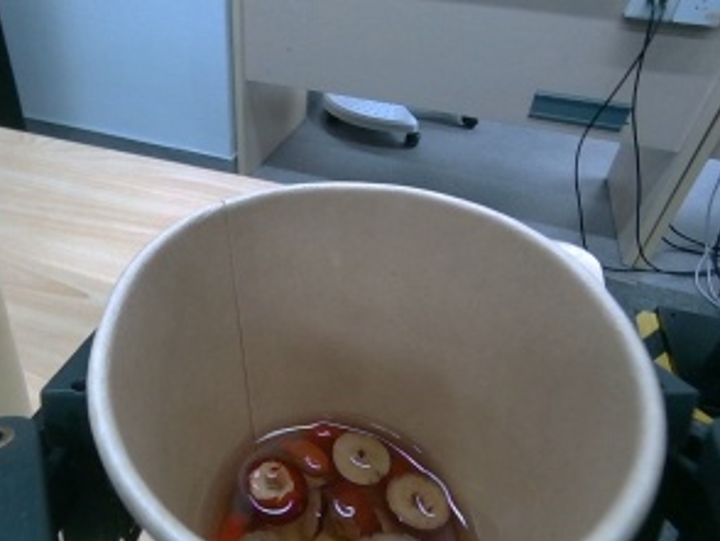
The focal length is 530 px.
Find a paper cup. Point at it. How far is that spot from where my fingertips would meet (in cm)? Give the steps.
Where the fingertips would meet: pixel (336, 324), depth ≈ 11.2 cm
Paper cup: pixel (375, 378), depth ≈ 12.9 cm
Forward = object depth − fingertip depth = 12.9 − 11.2 = 1.7 cm
Right of the fingertips ≈ 1.1 cm
Down from the fingertips ≈ 1.4 cm
Distance = √(forward² + right² + down²) = √(1.7² + 1.1² + 1.4²) = 2.5 cm
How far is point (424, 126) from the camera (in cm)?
210.8
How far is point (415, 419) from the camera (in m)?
0.127
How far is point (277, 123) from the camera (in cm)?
185.3
